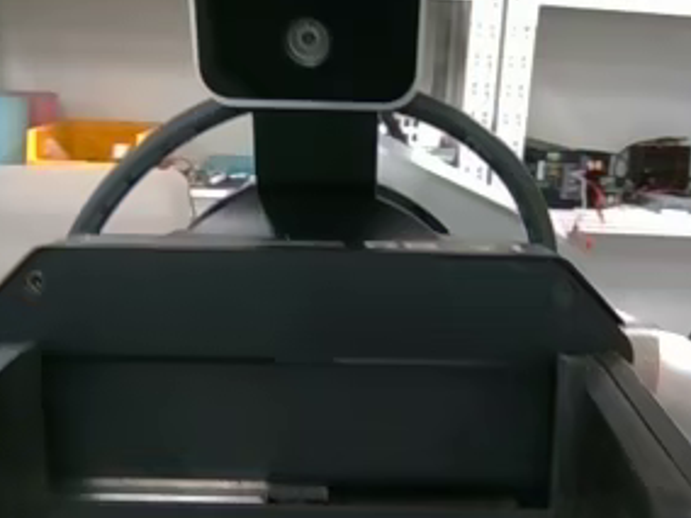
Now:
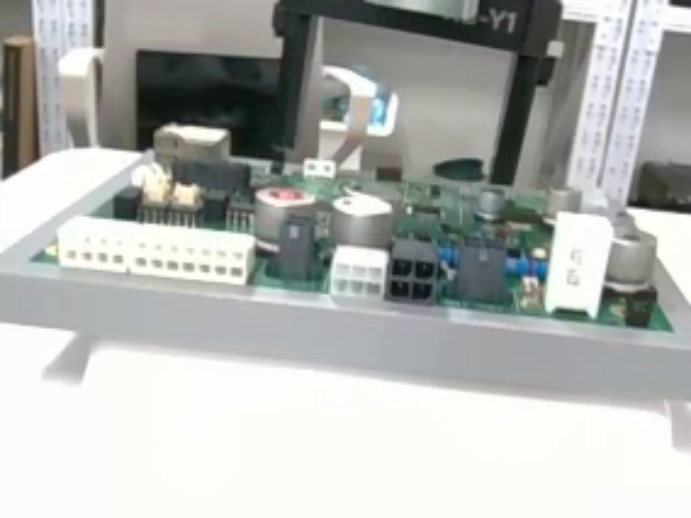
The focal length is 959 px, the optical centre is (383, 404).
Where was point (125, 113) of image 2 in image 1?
hidden
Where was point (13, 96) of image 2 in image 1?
out of view
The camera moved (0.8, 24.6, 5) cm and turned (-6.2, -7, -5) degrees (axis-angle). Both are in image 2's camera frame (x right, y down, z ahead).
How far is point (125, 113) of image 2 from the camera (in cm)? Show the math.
In image 1: hidden, so can't triangulate
Depth by eye ≈ 187.8 cm
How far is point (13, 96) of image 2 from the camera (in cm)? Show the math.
In image 1: out of view, so can't triangulate
Depth by eye ≈ 241.1 cm
